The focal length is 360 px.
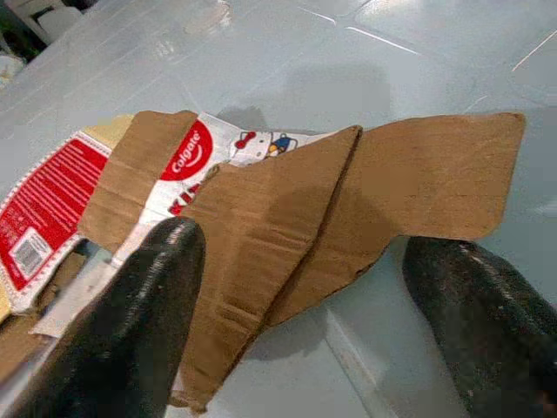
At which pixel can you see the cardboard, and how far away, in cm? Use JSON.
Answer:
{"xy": [347, 199], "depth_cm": 11.2}

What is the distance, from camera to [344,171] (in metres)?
0.118

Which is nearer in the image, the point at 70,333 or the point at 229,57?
the point at 70,333

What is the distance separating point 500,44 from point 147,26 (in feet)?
1.097

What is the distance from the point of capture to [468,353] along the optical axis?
0.074 meters

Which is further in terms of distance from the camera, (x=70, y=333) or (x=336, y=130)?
(x=336, y=130)

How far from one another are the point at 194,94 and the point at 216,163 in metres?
0.078

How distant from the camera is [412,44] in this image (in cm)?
15.5

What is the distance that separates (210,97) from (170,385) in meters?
0.163

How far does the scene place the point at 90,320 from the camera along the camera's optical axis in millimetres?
62

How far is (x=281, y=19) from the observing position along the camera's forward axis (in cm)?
22.4

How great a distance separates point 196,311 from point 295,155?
6.4 centimetres

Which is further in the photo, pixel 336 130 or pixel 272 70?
pixel 272 70

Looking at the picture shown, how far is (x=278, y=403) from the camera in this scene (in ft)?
0.317

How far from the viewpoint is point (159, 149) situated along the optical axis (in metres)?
0.171

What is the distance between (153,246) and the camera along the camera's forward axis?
0.080 m

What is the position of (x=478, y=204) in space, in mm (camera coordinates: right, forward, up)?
(48, 86, 0)

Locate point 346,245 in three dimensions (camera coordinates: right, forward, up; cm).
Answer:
(1.9, 10.4, -1.2)
